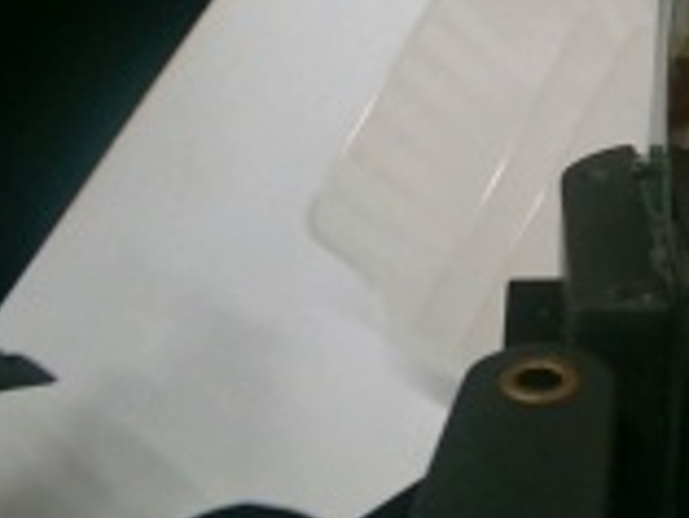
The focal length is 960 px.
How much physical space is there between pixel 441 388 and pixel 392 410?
0.078ft

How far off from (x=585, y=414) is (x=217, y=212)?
46.3cm

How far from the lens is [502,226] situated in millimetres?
311

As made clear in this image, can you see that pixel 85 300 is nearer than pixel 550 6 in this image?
No

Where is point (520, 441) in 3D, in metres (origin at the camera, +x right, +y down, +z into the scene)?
(0.012, 0.012, 0.063)

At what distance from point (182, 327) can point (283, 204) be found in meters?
0.077

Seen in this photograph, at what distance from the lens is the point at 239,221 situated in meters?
0.505

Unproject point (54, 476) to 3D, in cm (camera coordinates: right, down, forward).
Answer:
(-13.4, 10.3, 51.3)

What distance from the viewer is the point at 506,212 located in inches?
12.28

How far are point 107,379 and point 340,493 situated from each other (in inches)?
6.81

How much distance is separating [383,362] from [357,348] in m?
0.017

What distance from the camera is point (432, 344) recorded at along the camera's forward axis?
1.031 ft

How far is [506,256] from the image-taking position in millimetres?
307

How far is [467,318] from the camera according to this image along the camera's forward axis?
307 millimetres

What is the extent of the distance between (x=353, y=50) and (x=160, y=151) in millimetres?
137

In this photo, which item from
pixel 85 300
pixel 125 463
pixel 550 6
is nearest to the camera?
pixel 550 6

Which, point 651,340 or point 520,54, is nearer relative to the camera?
point 651,340

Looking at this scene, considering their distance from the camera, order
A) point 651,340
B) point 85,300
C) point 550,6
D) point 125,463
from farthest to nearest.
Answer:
point 85,300, point 125,463, point 550,6, point 651,340

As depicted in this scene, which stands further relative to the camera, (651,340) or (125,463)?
(125,463)

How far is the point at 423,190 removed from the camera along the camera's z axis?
348 mm

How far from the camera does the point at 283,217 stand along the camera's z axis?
483mm

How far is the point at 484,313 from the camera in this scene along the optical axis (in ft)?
0.994

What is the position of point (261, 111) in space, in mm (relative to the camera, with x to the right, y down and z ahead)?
(-42, -80, 532)
